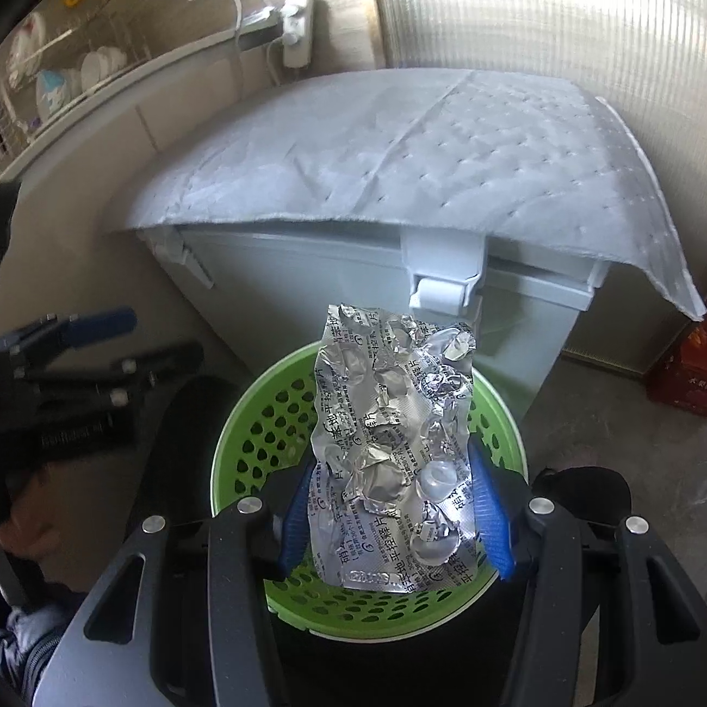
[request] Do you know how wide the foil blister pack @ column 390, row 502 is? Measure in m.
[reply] About 0.050 m across.
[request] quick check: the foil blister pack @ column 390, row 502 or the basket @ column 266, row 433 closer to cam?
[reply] The foil blister pack.
